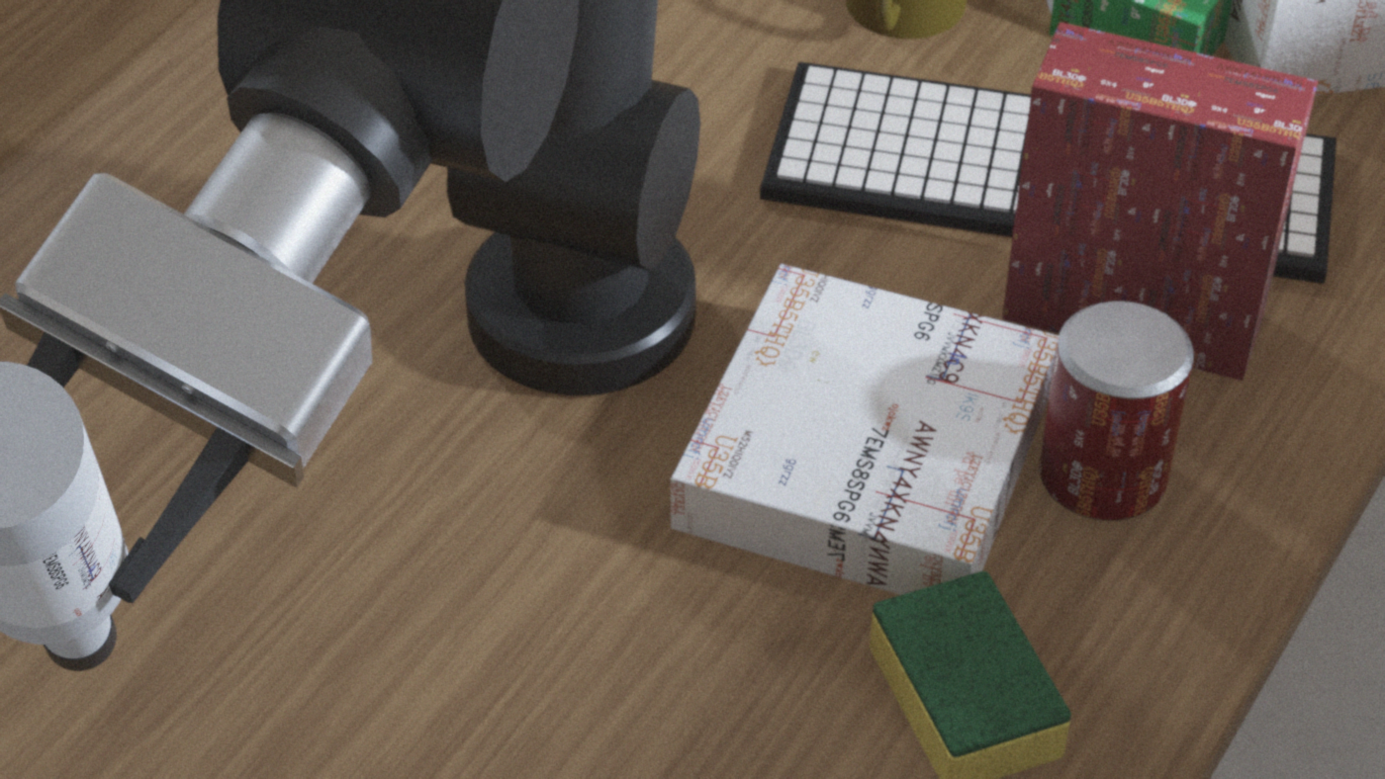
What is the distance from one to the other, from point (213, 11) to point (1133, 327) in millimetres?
720

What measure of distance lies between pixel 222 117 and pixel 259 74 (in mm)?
707

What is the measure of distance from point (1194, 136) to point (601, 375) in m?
0.37

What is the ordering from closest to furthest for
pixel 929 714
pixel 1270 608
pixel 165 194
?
pixel 929 714
pixel 1270 608
pixel 165 194

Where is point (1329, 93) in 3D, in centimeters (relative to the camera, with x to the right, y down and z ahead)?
(42.8, -19.9, 172.5)

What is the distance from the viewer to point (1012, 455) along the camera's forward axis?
1.44 meters

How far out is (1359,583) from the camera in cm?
255.9

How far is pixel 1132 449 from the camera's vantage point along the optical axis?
1415 millimetres

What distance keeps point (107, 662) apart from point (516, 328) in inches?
12.19

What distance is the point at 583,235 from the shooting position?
4.753ft

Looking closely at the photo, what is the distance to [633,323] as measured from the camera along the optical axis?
152.3 centimetres

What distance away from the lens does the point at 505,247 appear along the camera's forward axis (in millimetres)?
1568

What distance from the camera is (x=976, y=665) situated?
1.34 metres

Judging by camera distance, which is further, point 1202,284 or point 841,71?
point 841,71

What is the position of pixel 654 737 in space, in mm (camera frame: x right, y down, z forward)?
(-20, 184, 1358)

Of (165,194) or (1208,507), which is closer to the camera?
(1208,507)

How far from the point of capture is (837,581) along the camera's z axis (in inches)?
56.39
